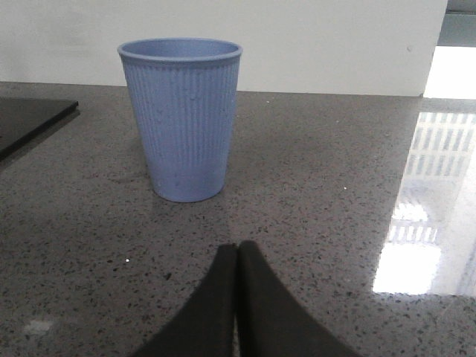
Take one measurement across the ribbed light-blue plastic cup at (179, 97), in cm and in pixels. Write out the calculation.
True size: about 12.6 cm
Edges: (179, 38), (179, 201)
Apparent size = 201 - 38 = 163 px
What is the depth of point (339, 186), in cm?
30.2
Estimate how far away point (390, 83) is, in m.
0.533
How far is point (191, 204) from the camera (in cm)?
27.1
